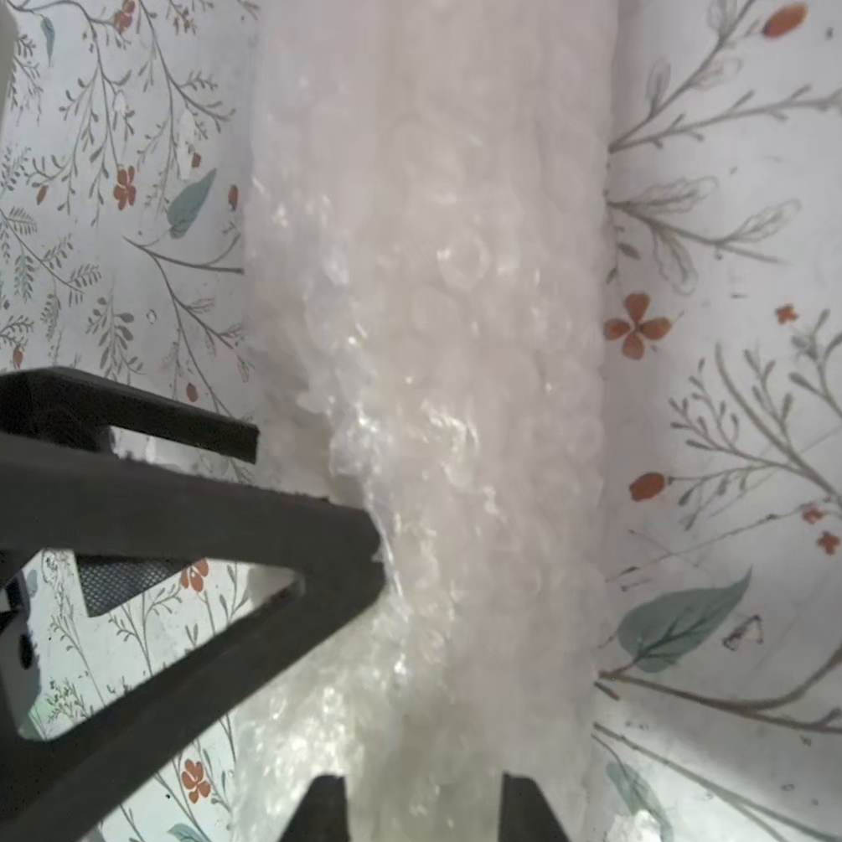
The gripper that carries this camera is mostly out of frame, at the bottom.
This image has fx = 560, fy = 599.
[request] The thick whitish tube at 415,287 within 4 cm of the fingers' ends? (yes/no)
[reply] No.
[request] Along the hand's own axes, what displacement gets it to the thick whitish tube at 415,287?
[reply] 0.2 cm to the left, 7.2 cm up, 5.1 cm forward.
